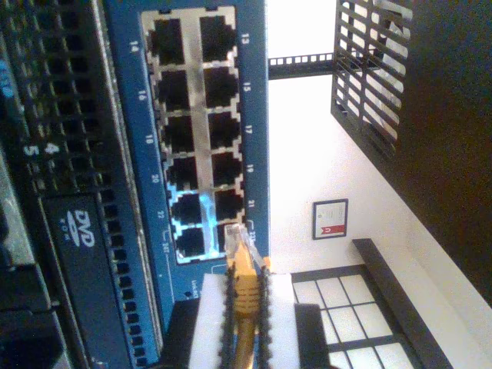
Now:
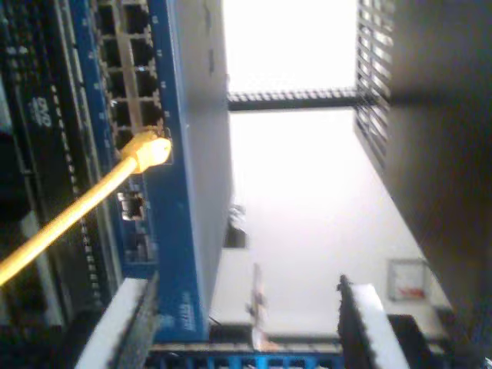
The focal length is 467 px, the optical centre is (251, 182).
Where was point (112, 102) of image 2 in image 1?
[176, 196]
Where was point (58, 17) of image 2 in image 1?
[109, 96]
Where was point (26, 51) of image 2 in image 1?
[56, 149]
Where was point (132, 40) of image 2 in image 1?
[212, 115]
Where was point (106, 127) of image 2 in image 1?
[166, 228]
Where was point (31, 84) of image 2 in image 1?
[65, 193]
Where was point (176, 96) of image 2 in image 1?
[267, 182]
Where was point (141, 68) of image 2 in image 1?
[222, 150]
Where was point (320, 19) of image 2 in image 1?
out of view
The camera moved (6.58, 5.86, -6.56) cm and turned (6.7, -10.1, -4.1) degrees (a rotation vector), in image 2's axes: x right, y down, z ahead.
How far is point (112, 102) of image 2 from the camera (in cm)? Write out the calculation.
Same point in image 1: (176, 196)
Lens distortion: small
Without the rotation = (176, 196) rotated by (-6.7, 10.1, 4.1) degrees = (256, 248)
Disparity in y = 248 - 102 = 146 px
Pixels from centre = 248 - 182 = 66 px
Depth = (focal length × move down - pixels from centre × move ahead) / disparity = (467 × 5.86 - 66 × (-6.56)) / 146 = (2736.62 - (-432.96)) / 146 = 3169.58 / 146 = 21.7 cm
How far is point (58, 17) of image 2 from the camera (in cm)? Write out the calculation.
Same point in image 1: (109, 96)
Lens distortion: small
Without the rotation = (109, 96) rotated by (-6.7, 10.1, 4.1) degrees = (201, 147)
Disparity in x = 201 - 58 = 143 px
Pixels from centre = 201 - 251 = -50 px
Depth = (focal length × move right - pixels from centre × move ahead) / disparity = (467 × 6.58 - (-50) × (-6.56)) / 143 = (3072.86 - 328) / 143 = 2744.86 / 143 = 19.2 cm
